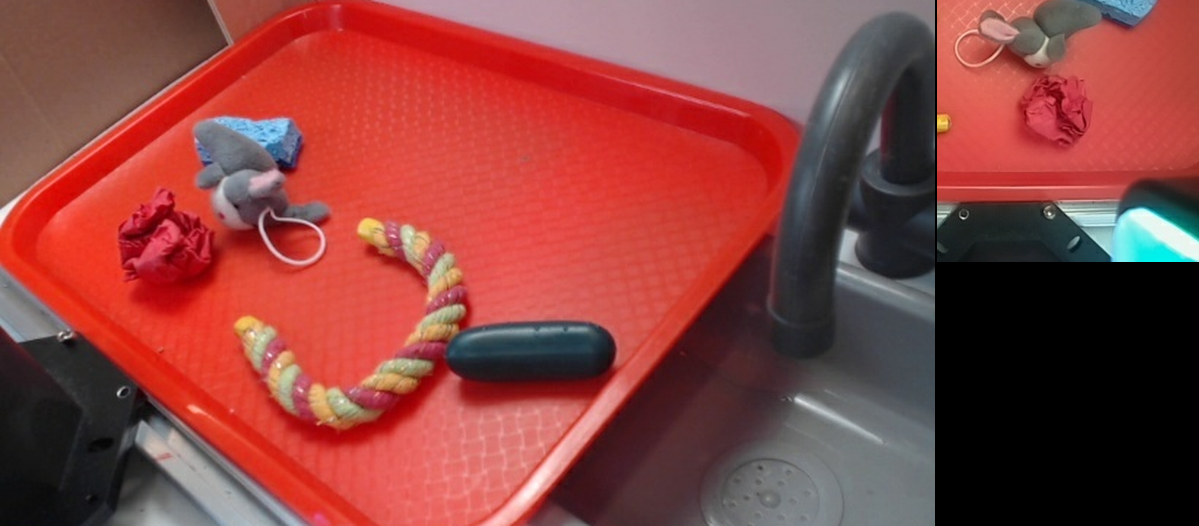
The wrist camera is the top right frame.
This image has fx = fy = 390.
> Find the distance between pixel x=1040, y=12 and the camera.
Approximately 10 inches.
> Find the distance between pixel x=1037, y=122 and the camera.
Approximately 10 inches.
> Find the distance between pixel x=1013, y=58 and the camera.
Approximately 11 inches.
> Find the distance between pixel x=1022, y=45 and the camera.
Approximately 10 inches.
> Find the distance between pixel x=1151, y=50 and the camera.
Approximately 12 inches.
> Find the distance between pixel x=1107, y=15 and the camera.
Approximately 12 inches.
